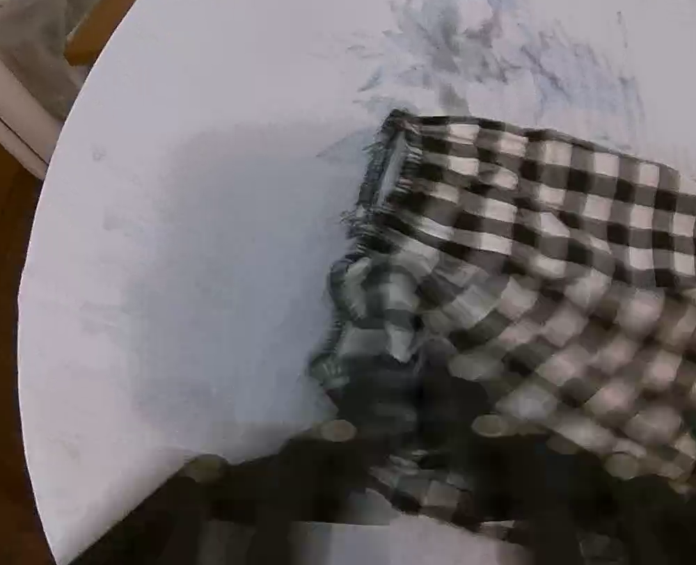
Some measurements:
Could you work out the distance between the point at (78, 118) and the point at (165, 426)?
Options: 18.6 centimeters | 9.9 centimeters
18.6 centimeters
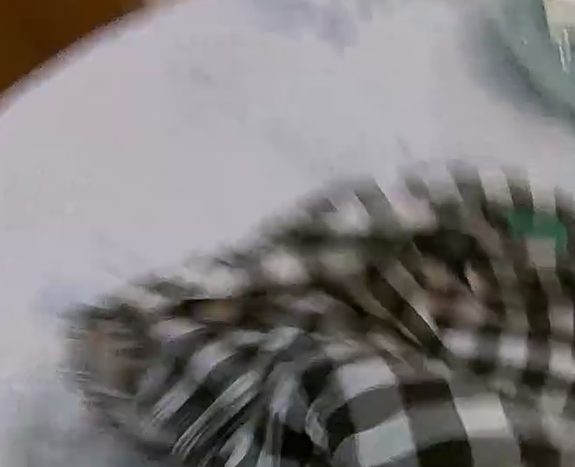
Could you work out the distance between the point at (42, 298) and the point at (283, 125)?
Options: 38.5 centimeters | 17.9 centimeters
17.9 centimeters
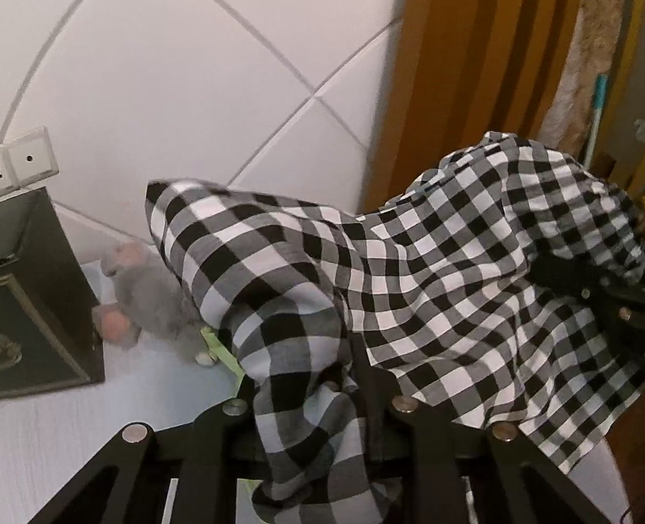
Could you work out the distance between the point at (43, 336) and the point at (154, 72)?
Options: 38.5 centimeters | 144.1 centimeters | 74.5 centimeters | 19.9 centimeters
38.5 centimeters
